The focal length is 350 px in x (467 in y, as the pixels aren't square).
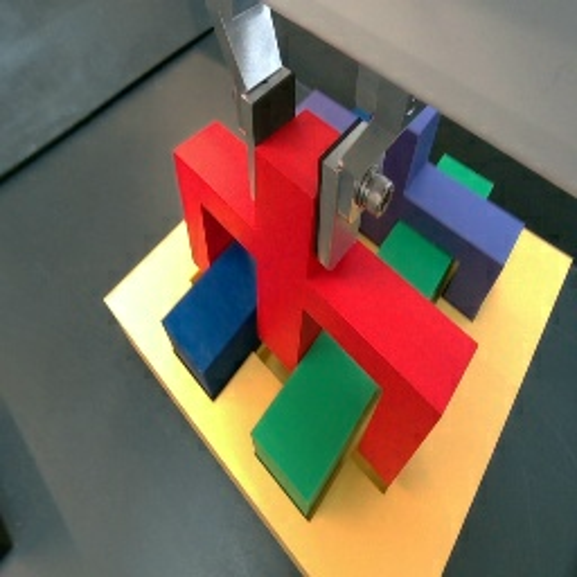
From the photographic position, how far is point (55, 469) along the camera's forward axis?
24.6 centimetres

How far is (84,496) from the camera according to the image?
0.238 metres

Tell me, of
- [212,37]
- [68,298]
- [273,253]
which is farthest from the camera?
[212,37]

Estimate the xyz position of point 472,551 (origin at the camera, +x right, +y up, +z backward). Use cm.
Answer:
(11.8, -12.3, -21.6)

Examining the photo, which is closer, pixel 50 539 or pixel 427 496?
pixel 427 496

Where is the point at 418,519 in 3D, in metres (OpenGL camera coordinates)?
(0.069, -0.088, -0.177)

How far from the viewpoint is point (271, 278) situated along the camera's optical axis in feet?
0.555

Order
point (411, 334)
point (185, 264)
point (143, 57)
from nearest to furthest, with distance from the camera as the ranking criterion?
point (411, 334) → point (185, 264) → point (143, 57)

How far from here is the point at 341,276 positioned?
14.8 centimetres

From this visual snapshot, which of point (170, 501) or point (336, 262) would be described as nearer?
point (336, 262)

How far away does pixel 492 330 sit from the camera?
0.220 meters

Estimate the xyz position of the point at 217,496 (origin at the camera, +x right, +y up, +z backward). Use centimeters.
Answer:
(-4.3, -10.5, -23.5)

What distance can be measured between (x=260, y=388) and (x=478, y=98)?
16.9 cm

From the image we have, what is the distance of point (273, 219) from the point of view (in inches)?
5.68

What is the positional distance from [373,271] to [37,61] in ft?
1.396

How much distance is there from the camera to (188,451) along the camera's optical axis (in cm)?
24.8

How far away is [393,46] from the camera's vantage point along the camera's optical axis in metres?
0.073

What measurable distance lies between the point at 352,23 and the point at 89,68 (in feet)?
1.424

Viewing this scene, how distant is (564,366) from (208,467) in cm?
27.1

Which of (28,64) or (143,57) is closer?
(28,64)

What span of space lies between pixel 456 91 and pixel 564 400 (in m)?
0.269

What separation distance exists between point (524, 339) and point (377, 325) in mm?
138

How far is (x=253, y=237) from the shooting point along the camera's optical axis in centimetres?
16.3
